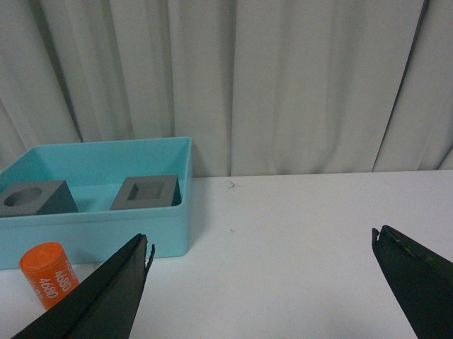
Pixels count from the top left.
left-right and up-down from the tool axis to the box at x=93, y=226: 0.188 meters left / 0.182 meters down.
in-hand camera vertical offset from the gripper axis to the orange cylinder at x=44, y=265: 0.180 meters down.
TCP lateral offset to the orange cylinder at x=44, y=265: 0.216 meters left.
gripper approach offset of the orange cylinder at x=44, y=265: 0.146 meters.
